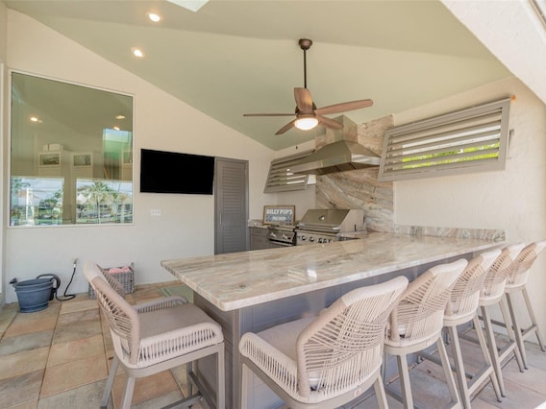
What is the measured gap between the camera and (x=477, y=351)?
2.38m

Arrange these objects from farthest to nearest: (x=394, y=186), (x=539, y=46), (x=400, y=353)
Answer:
1. (x=394, y=186)
2. (x=539, y=46)
3. (x=400, y=353)

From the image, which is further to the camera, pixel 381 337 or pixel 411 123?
pixel 411 123

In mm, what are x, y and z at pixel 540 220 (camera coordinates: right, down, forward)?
(2456, 146, 2466)

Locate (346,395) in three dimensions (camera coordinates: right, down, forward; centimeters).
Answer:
(27, 70, 98)

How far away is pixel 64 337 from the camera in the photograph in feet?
8.45

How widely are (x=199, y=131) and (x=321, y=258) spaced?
3.89 meters

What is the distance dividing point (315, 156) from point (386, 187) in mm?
1074

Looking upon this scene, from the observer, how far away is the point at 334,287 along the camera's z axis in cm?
169

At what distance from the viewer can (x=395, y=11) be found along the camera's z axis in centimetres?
203

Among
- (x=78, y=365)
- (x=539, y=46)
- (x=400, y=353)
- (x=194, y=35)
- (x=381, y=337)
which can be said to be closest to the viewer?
(x=381, y=337)

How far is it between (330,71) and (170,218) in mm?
3335

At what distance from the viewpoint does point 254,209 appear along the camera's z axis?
5538 millimetres

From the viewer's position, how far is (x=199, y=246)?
190 inches

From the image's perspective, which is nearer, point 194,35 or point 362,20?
point 362,20

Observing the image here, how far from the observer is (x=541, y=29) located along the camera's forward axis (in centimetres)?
138

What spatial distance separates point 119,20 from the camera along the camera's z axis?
306cm

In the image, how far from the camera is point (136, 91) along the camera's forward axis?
4247mm

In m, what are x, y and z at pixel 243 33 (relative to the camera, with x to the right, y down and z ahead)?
(-0.30, -1.74, 2.72)

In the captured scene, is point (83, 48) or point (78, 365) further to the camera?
point (83, 48)

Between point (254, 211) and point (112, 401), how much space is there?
402 cm

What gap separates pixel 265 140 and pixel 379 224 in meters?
2.77

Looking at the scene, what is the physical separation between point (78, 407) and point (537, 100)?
4.35m
